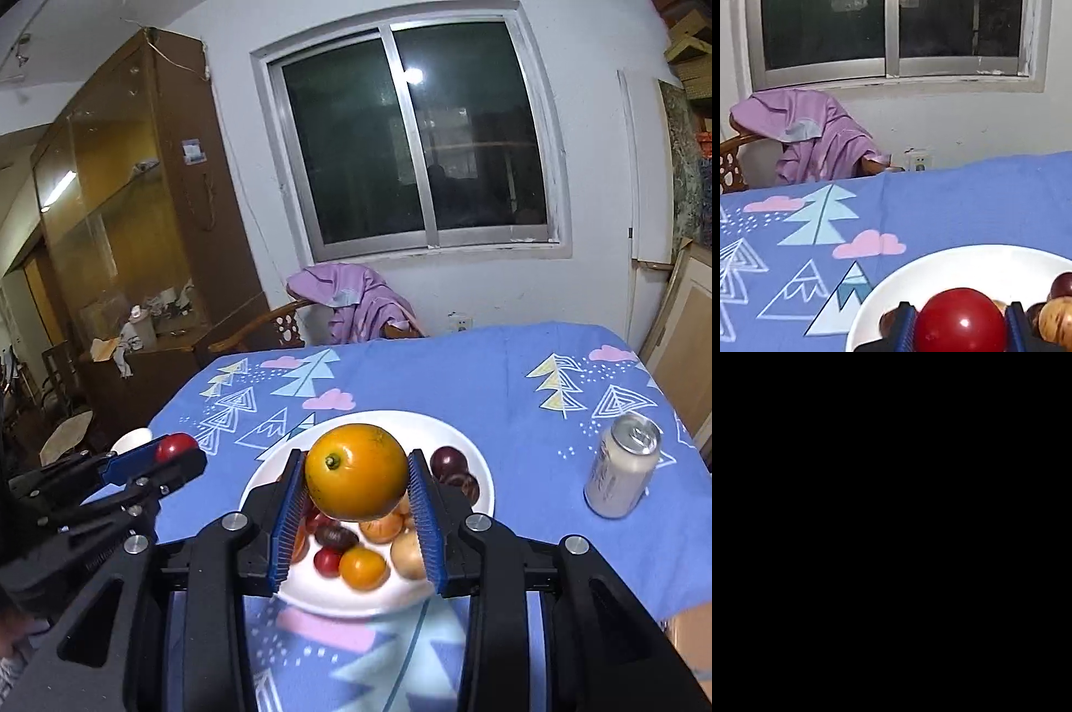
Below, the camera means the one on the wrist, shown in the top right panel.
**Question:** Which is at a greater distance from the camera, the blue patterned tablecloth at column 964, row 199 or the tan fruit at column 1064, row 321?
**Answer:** The blue patterned tablecloth.

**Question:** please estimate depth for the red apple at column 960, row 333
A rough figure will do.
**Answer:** Around 99 mm.

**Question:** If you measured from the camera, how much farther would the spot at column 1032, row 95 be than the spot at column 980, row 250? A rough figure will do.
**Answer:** Around 1005 mm.

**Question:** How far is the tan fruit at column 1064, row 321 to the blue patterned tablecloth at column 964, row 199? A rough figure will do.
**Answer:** Around 288 mm.

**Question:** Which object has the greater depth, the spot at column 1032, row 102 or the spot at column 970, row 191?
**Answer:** The spot at column 1032, row 102.

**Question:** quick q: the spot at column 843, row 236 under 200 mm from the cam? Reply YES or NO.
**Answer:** NO.

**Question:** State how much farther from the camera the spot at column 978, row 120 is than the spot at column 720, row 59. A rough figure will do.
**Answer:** Around 185 mm.

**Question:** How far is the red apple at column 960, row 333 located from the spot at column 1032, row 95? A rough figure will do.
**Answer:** Around 1426 mm.

